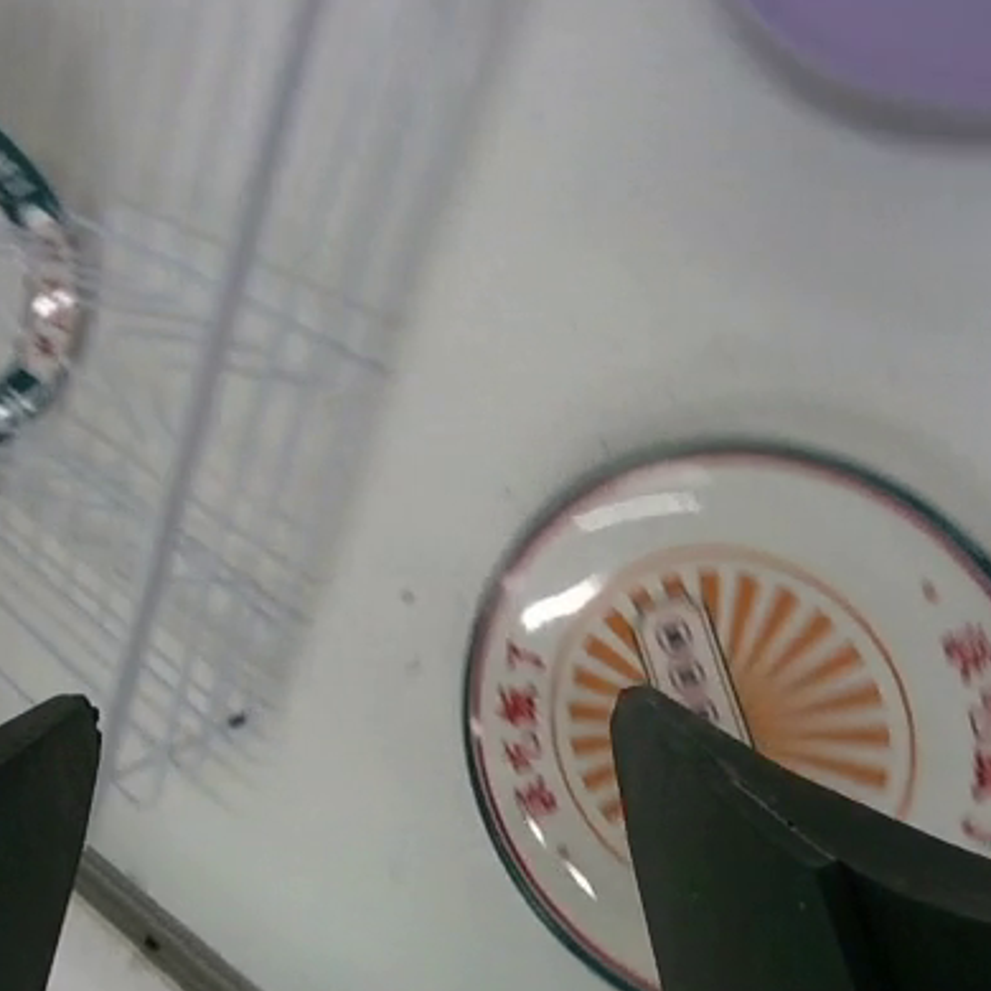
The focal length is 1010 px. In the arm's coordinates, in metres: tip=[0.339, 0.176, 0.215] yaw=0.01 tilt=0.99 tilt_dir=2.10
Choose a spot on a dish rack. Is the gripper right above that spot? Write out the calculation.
Dish rack: at (245, 133)
Spot straight below the gripper: (757, 612)
Gap right in the picture ≈ -0.209 m
Gap up in the picture ≈ 0.190 m
Picture right, in the arm's axes = (cos(yaw), sin(yaw)) = (cos(0.01), sin(0.01)) = (1.000, 0.010)
Picture up, in the arm's axes = (-sin(yaw), cos(yaw)) = (-0.010, 1.000)
Move = gap right × picture right + gap up × picture up = -0.209 × (1.000, 0.010) + 0.190 × (-0.010, 1.000) = (-0.211, 0.188) m
New position = tip + move = (0.339, 0.176) + (-0.211, 0.188) = (0.128, 0.364) m
Length of the move = √((-0.211)² + 0.188²) = 0.283 m
Lined up (within 0.02 m)? 0.283 ≥ 0.02, so no
